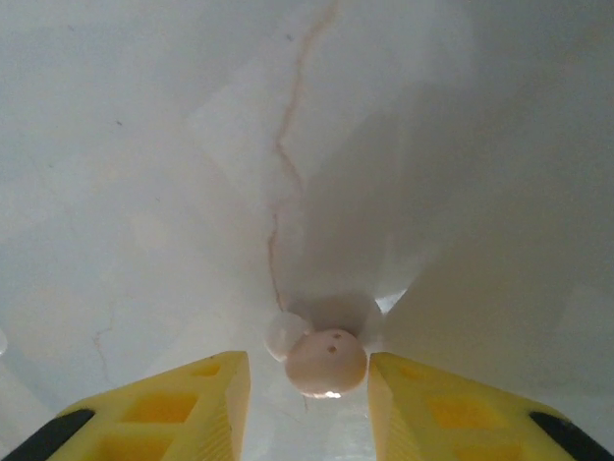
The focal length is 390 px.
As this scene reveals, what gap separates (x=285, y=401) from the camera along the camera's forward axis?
12.7cm

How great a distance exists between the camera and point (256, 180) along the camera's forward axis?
0.086m

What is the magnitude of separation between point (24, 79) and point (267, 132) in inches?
2.94

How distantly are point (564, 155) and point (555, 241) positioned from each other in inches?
0.60

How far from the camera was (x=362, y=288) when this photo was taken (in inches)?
3.50

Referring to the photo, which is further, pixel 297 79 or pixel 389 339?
pixel 389 339

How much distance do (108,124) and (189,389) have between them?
2.69 inches

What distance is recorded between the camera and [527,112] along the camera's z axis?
5.8 cm

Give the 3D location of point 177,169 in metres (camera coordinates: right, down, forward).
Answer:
(-0.032, -0.015, 0.094)

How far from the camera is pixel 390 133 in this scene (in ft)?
0.224

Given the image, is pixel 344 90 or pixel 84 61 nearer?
pixel 344 90

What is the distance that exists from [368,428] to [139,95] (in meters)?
0.110

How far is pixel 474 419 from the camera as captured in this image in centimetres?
7.0

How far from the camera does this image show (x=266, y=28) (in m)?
0.068

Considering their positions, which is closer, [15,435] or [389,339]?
[389,339]

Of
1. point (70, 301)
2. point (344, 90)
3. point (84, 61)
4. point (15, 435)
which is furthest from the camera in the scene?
point (15, 435)

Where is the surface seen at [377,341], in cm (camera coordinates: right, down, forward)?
(1.7, 2.7, 9.5)

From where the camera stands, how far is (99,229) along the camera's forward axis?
0.122 m

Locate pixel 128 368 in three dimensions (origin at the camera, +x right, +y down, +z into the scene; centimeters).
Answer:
(-7.9, 6.0, 16.7)

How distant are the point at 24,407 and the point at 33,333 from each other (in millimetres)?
138

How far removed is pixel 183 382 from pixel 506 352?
66mm

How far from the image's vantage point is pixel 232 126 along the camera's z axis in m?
0.081

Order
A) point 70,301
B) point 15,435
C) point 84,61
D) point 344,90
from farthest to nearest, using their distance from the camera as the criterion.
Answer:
1. point 15,435
2. point 70,301
3. point 84,61
4. point 344,90
